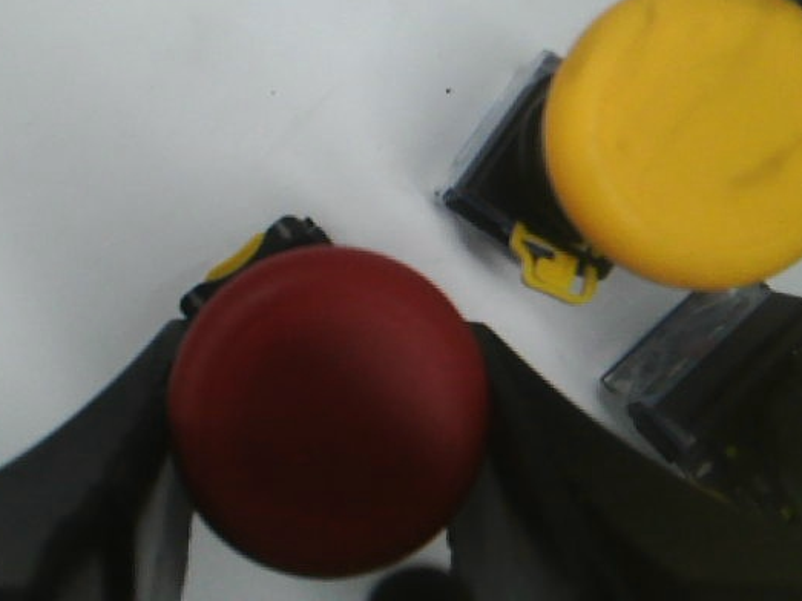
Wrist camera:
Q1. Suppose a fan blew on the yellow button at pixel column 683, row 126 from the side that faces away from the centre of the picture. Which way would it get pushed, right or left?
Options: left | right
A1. left

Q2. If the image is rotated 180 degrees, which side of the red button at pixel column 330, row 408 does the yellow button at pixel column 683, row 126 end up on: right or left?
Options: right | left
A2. left

